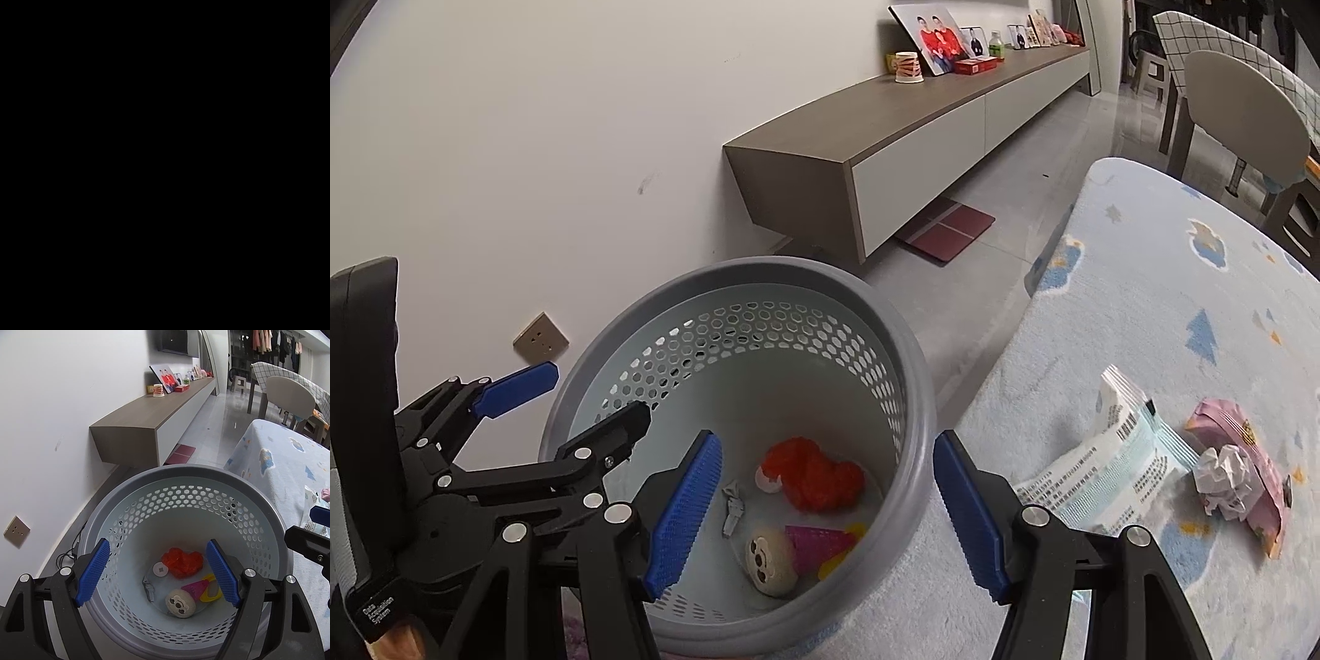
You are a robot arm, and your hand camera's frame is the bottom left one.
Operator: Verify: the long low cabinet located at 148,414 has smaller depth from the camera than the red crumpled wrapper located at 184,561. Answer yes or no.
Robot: no
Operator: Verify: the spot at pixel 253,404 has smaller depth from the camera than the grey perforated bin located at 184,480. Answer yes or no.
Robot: no
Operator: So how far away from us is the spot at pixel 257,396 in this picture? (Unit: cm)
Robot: Approximately 285.4 centimeters.
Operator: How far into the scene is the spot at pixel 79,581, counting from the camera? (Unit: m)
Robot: Estimated at 0.062 meters.
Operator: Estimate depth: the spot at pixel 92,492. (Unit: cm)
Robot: Somewhere near 71.9 centimeters.
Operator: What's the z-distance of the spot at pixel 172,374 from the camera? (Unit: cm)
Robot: Estimated at 97.3 centimeters.
